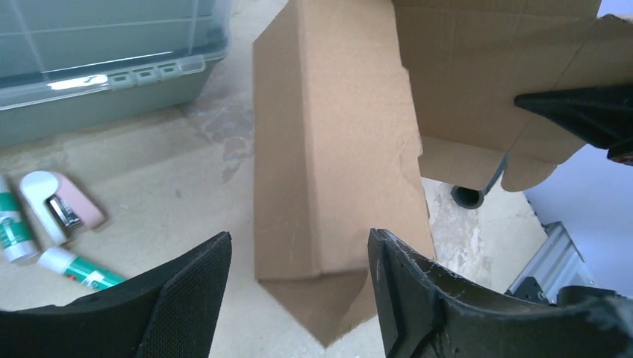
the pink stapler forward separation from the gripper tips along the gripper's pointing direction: 4 in
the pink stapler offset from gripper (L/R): left by 9 in
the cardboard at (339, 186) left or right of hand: right
